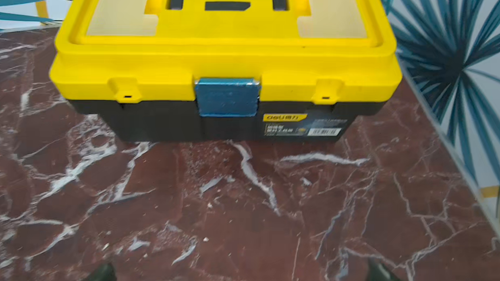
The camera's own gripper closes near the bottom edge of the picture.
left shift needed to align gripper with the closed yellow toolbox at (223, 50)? Yes
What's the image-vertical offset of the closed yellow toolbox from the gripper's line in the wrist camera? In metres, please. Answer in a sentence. The closed yellow toolbox is 0.027 m up.
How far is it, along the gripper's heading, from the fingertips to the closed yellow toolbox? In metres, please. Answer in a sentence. The closed yellow toolbox is 0.197 m ahead.
